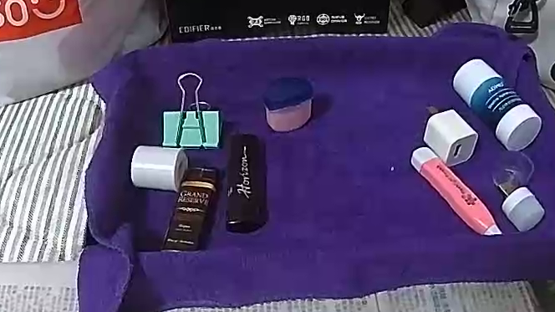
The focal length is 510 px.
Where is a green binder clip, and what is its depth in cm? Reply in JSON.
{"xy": [194, 125], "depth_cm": 36.7}
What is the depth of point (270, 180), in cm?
34.8
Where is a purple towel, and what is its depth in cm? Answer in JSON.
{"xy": [357, 223], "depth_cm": 32.2}
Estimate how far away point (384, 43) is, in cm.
39.9
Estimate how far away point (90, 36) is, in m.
0.393
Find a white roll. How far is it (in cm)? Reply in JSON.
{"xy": [157, 167], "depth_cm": 32.8}
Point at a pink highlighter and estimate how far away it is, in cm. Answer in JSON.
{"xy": [426, 163], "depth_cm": 33.7}
